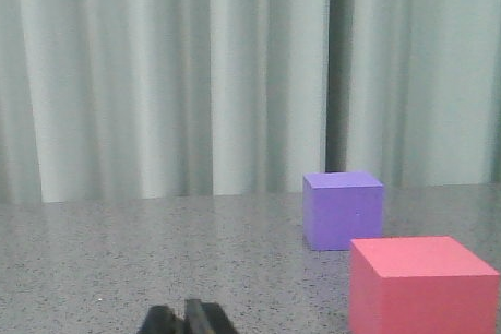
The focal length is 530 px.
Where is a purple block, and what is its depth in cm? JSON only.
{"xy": [342, 203], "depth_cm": 47.6}
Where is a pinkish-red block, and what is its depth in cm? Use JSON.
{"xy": [425, 294], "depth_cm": 28.1}
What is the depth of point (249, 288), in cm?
41.7
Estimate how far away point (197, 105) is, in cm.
71.4
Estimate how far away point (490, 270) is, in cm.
28.1
